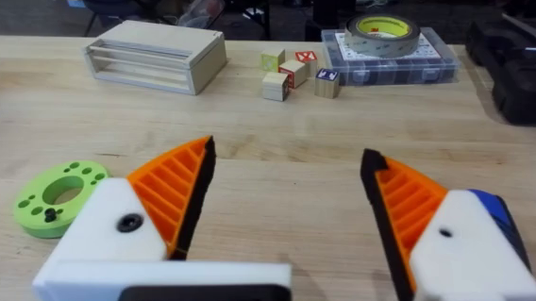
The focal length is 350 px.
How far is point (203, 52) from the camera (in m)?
0.50
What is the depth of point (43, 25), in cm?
293.7
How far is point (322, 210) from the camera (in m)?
0.35
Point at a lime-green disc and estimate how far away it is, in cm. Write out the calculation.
Position in the image: (44, 213)
Opposite edges: (27, 231), (82, 160)
Size in the image = sqrt((82 - 27)**2 + (231 - 160)**2) = 90 px
True size ~ 8.5 cm
Distance from the camera = focal length * true size / size in the image = 350 * 8.5 / 90 = 33.1 cm
